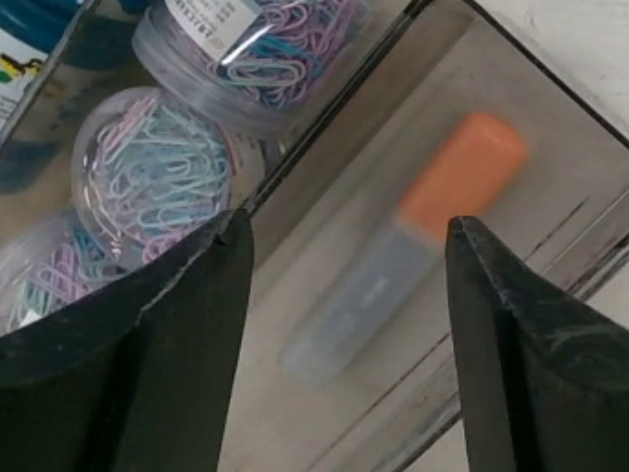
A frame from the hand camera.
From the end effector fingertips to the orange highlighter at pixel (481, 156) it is 83 millimetres.
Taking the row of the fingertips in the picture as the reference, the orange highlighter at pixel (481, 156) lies above it.
